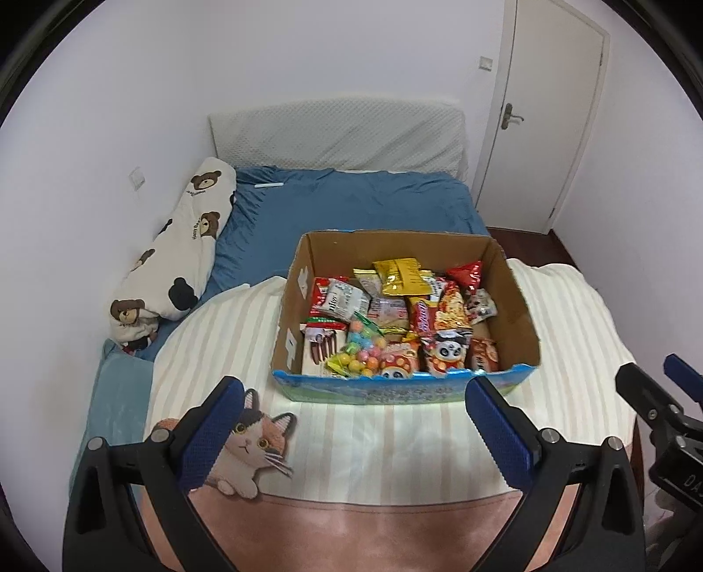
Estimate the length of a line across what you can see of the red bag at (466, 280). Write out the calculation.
Physical size ≈ 5.3 cm
Edge pixels: (462, 265), (470, 294)
Size in pixels = √((470 - 462)² + (294 - 265)²) = 30 px
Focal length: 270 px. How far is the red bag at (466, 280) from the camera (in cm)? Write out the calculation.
Depth = focal length × physical size / size in pixels = 270 × 5.3 / 30 = 47.7 cm
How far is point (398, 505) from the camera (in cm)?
27.2
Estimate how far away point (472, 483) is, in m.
0.277
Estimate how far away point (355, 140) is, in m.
1.373
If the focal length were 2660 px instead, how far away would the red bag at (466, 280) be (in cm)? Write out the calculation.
Depth = focal length × physical size / size in pixels = 2660 × 5.3 / 30 = 469.9 cm
